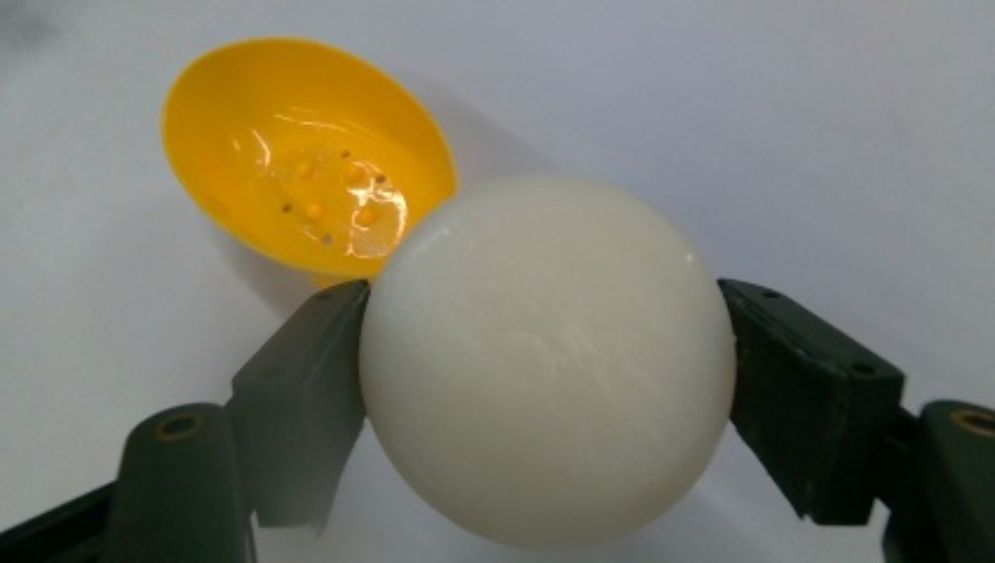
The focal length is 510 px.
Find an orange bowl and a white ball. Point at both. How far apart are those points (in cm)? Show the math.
Orange bowl: pixel (308, 160), depth ~ 20.4 cm
White ball: pixel (545, 357), depth ~ 7.6 cm
Offset in the image plane ~ 10.2 cm
Depth offset = 20.4 - 7.6 = 12.8 cm
Straight-line distance = sqrt(offset in the image plane**2 + depth offset**2) = sqrt(10.2**2 + 12.8**2) = 16.4 cm
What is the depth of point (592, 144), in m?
0.223
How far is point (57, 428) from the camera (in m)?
0.202
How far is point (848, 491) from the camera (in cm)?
6.9
